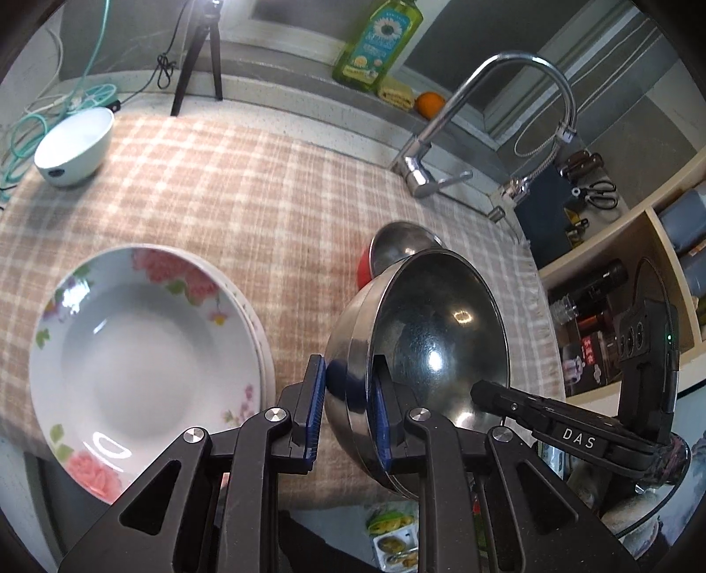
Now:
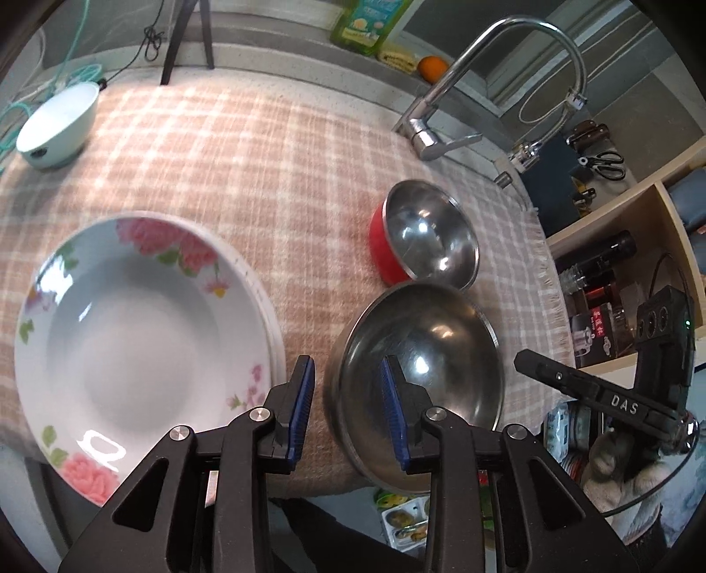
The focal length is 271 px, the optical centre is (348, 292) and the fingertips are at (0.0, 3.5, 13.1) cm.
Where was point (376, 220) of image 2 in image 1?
[365, 258]
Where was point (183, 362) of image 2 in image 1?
[185, 379]
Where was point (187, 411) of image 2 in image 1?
[187, 421]
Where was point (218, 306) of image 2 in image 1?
[218, 333]
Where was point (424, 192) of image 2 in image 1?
[412, 231]
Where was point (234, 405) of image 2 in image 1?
[228, 419]
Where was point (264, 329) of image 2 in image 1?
[257, 356]
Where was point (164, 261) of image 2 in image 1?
[172, 290]
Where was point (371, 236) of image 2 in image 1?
[359, 274]
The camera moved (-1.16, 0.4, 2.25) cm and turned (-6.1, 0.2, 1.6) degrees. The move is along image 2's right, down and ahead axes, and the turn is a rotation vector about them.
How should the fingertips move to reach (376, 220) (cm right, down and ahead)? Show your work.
Same point in image 1: (365, 258)
Lens distortion: too large to triangulate
Depth ~ 22.0 cm
Right of the camera ~ 2.4 cm
Down from the camera ~ -6.0 cm
From the fingertips = (right, down, depth) - fingertips = (2.4, -6.0, 22.0) - (0.0, 3.5, 13.1) = (2.4, -9.5, 8.9) cm
Would the fingertips close on that exact spot? no
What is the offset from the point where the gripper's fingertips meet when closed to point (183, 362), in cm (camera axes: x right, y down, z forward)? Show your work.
Same point in image 1: (185, 379)
Lens distortion: too large to triangulate
Depth ~ 13.9 cm
Right of the camera ~ -10.0 cm
Down from the camera ~ 4.3 cm
From the fingertips = (right, down, depth) - fingertips = (-10.0, 4.3, 13.9) - (0.0, 3.5, 13.1) = (-10.0, 0.8, 0.8) cm
Would the fingertips close on that exact spot? no
